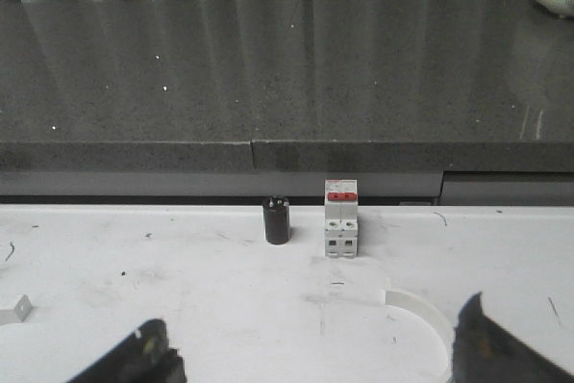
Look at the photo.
> Would moving the gripper 60 cm in its pointing direction leave it still before the breaker? Yes or no?
no
> How much do the fingers need to go left or right to get in line with the breaker?
right 3.3 cm
